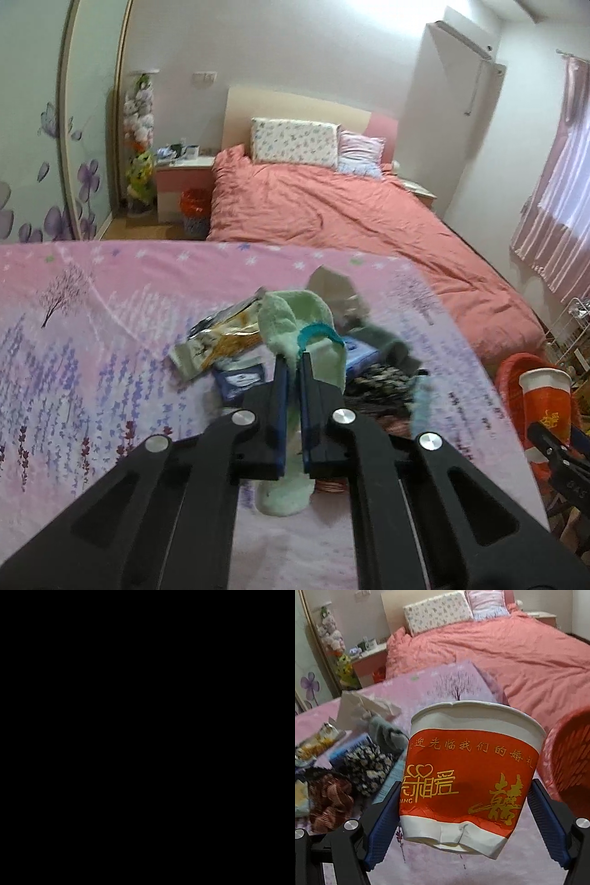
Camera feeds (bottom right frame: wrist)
Width-wise, the red-and-white paper cup located at 468,778 comes in at seven centimetres.
The crumpled white paper located at 363,709 lies at a distance from the red-and-white paper cup located at 468,778 of about twenty-nine centimetres.
Comparing how far the plaid scrunchie located at 331,801 and the red-and-white paper cup located at 468,778 are from the camera, the farther is the plaid scrunchie.
The crumpled white paper located at 363,709 sits thirty-one centimetres from the camera.
